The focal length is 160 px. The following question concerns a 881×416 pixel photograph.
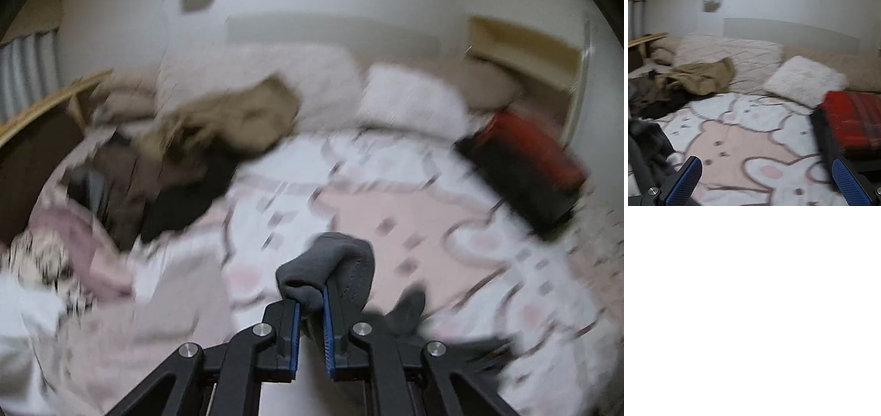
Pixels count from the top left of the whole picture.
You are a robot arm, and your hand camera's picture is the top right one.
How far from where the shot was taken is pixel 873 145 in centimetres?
26.7

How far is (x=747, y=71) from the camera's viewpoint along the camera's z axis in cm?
85.7

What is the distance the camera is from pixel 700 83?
2.553 ft

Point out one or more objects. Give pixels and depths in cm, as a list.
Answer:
- bunny-print bedspread (766, 167): 42.1 cm

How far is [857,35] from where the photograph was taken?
41.13 inches

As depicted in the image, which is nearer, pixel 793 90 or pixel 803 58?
pixel 793 90

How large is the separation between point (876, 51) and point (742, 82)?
1280 millimetres

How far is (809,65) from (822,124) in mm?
444

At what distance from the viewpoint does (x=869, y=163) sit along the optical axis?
10.85 inches

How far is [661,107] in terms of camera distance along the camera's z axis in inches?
24.73

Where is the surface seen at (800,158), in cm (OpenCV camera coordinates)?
(14.3, 17.2, 44.7)

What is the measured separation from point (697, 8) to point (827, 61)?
1120 mm

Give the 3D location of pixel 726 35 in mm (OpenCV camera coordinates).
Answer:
(-232, -554, 1173)

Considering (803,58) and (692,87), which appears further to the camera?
(803,58)

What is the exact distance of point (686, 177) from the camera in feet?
0.276

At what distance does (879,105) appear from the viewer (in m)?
0.376

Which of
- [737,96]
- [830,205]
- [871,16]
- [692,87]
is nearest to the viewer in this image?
[830,205]

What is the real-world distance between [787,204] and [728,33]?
1.215 metres
